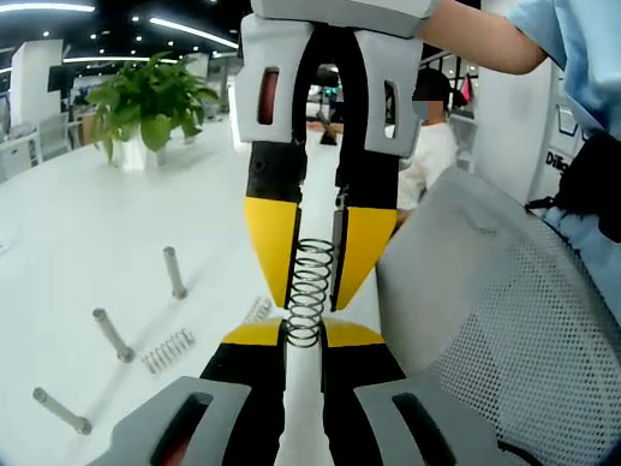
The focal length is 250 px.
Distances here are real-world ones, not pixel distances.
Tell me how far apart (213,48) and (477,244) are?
254.43 inches

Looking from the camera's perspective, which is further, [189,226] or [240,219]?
[240,219]

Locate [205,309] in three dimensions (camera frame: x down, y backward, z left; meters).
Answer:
(0.077, -0.228, 0.101)

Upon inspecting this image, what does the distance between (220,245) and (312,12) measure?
0.969 feet

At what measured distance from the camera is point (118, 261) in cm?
25.5

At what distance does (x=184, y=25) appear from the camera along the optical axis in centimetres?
330.6

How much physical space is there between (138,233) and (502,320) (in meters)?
0.44

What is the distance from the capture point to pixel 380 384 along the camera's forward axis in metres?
0.06

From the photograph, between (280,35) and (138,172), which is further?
(138,172)

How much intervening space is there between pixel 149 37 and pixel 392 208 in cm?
623.4

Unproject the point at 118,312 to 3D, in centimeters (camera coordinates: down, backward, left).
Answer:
(8.6, -19.3, 19.0)

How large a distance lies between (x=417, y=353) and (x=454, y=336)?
0.130ft

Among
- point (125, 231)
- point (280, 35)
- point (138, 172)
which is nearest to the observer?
point (280, 35)

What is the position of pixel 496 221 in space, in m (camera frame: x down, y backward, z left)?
(-0.006, -0.193, -0.176)

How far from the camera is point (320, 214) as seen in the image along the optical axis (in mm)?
436

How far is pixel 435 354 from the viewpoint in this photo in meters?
0.20

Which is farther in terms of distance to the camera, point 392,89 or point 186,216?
point 186,216

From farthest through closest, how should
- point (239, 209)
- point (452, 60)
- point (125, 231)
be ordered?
point (452, 60) > point (239, 209) > point (125, 231)

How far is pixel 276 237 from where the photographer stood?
97 mm

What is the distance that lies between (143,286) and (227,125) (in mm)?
1236

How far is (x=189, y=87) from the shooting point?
48.0cm

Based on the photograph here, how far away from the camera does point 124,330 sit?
17.8 centimetres

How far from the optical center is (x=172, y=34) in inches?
137.67
